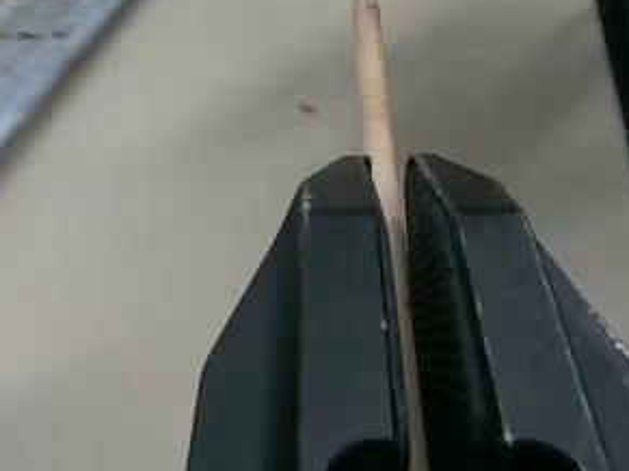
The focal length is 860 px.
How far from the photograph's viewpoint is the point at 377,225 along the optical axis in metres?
0.077

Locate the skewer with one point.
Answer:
(377, 89)

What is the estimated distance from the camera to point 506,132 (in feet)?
1.022

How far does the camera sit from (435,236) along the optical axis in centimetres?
7.8

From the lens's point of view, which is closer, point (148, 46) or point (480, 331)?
point (480, 331)

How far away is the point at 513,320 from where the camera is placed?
0.222ft

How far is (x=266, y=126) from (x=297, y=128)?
1.0 centimetres

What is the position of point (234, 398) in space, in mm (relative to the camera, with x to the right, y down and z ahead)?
(-6, 12, 66)

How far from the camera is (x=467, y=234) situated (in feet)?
0.244

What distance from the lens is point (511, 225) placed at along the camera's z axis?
0.248 ft

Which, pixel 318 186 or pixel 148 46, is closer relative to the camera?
pixel 318 186

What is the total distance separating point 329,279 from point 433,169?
21 millimetres

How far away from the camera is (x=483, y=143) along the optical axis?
303mm

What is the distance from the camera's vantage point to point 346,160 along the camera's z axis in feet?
0.305

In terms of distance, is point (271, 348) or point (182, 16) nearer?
point (271, 348)

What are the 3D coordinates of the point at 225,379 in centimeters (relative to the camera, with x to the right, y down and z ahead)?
(-0.7, 1.1, 6.8)

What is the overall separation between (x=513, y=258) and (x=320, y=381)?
0.021 metres
